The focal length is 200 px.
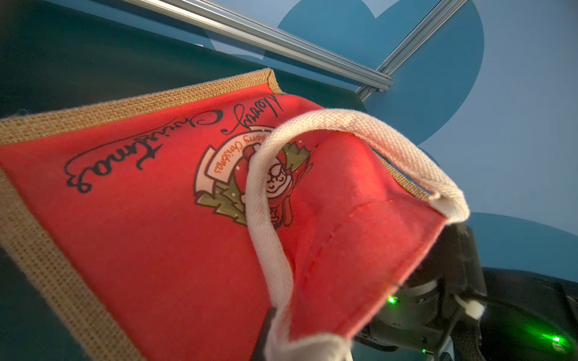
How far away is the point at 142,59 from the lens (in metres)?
0.31

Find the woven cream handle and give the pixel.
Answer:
(359,124)

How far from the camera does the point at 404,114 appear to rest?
62.3cm

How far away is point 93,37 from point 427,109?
29.01 inches

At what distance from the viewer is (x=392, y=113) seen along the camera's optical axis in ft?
2.14

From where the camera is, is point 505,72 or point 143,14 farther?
point 505,72

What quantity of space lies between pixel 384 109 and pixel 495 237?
0.44 m

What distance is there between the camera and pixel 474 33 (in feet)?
1.56

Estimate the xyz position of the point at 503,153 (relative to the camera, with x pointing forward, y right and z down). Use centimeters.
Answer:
(47.1, 51.0, -6.7)

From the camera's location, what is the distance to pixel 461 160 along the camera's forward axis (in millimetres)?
533

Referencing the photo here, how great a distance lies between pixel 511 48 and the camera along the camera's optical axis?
0.44 m

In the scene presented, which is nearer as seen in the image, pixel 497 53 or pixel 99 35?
pixel 99 35

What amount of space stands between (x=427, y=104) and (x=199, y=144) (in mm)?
647

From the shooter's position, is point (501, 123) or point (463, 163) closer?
point (501, 123)

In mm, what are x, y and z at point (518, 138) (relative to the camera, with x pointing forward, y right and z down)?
(449, 522, -96)

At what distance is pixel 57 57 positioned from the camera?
256 mm

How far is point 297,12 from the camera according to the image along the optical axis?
408 millimetres

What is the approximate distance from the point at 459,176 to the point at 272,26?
583mm
